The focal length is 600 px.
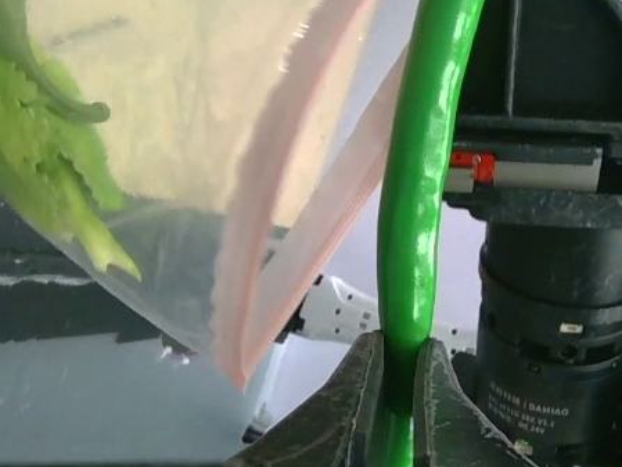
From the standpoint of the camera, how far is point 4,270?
47.0 cm

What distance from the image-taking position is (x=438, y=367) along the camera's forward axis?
9.8cm

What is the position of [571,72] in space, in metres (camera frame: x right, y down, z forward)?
(0.074, -0.046, 0.159)

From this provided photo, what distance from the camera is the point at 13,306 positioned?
19.12 inches

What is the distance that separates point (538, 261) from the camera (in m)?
0.183

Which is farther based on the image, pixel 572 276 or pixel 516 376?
pixel 516 376

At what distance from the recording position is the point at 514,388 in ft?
0.687

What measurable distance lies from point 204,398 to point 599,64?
71.5 cm

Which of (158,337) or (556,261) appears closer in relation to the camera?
(556,261)

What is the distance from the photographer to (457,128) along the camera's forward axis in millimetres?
164

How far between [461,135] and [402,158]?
6.4cm

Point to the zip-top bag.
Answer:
(171, 31)

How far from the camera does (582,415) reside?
0.660 ft

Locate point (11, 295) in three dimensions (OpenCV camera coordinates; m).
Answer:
(-0.214, 0.045, 0.481)

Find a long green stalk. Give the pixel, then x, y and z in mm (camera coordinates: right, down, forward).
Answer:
(435,100), at (22, -24, 103)

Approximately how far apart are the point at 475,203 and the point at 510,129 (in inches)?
0.91

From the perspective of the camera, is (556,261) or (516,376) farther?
(516,376)

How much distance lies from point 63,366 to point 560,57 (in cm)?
50.6

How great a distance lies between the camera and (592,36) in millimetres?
155
